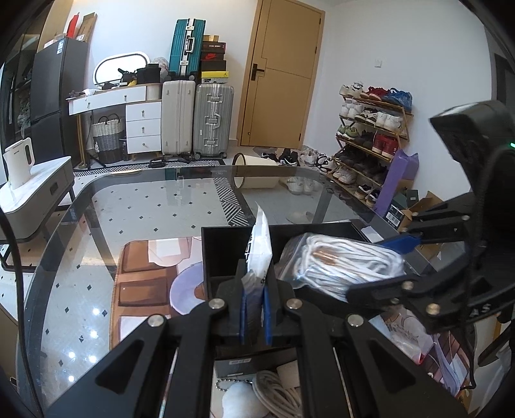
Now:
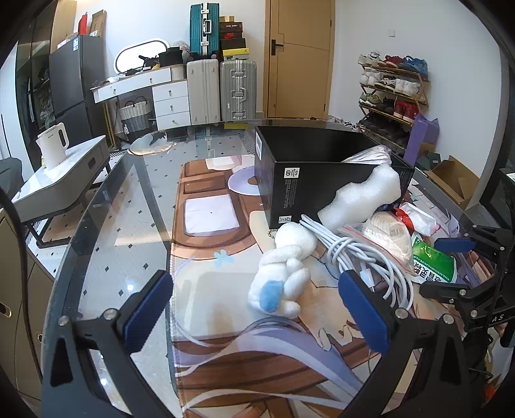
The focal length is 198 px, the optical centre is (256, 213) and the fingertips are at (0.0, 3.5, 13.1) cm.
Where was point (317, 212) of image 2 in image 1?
[275, 364]
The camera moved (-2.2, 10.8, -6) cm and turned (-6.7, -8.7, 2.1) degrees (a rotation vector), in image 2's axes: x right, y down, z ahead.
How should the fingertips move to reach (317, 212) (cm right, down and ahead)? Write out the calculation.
Match in image 1: (275, 364)
Lens distortion: too large to triangulate
Depth: about 19.3 cm
Right of the camera: about 6.1 cm
Down from the camera: about -0.2 cm
Offset = (right, down, depth) - fingertips = (6.1, -0.2, 19.3) - (0.0, 3.5, 13.1) = (6.1, -3.7, 6.2) cm
Between the fingers? no
